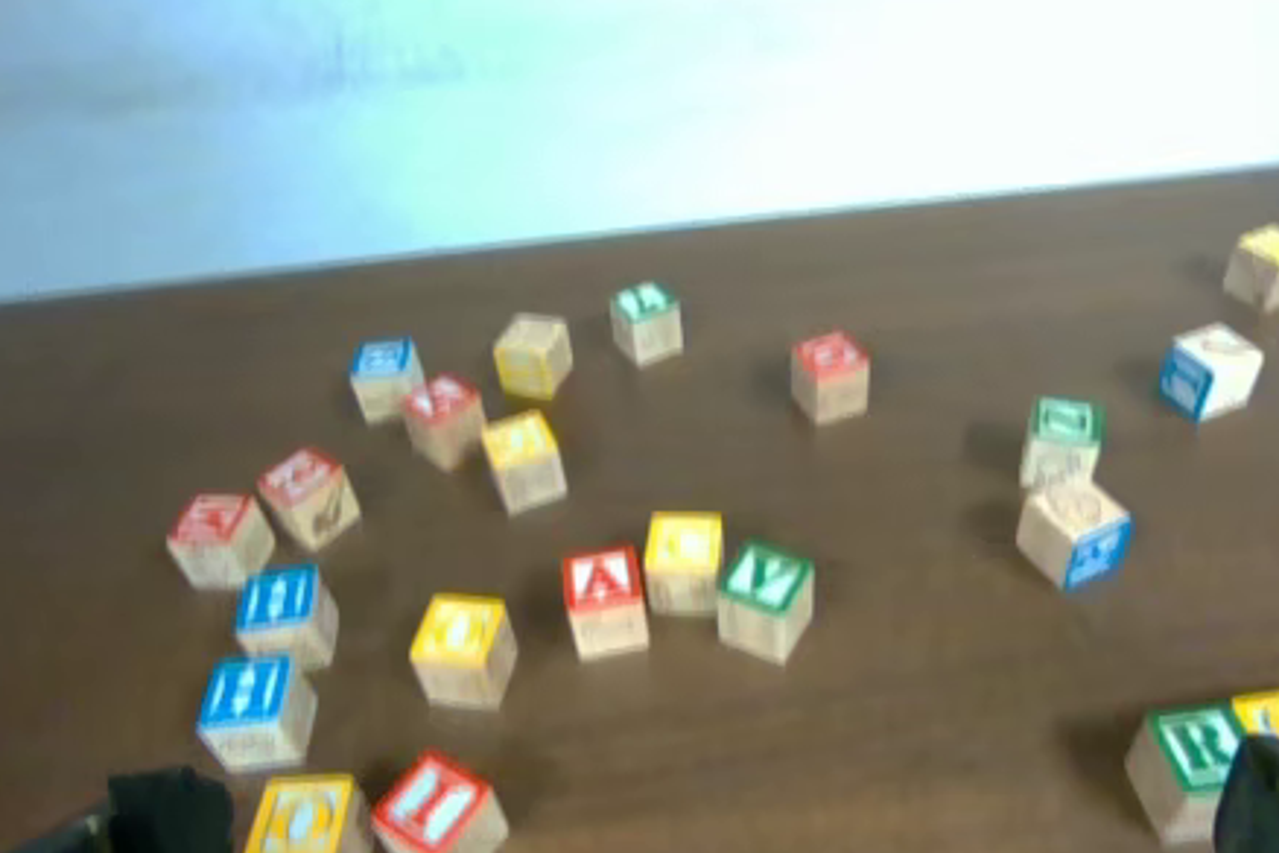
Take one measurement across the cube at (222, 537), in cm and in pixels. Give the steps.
True size ~ 4.1 cm
Opposite edges: (182, 565), (262, 511)
Size in pixels = sqrt((262 - 182)**2 + (565 - 511)**2) = 97 px
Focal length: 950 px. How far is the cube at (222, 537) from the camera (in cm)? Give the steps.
Distance = focal length * true size / size in pixels = 950 * 4.1 / 97 = 40.2 cm
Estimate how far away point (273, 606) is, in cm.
38.4
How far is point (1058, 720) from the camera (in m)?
0.357
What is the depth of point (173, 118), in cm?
57.1
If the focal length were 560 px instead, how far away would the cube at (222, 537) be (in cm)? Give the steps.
Distance = focal length * true size / size in pixels = 560 * 4.1 / 97 = 23.7 cm
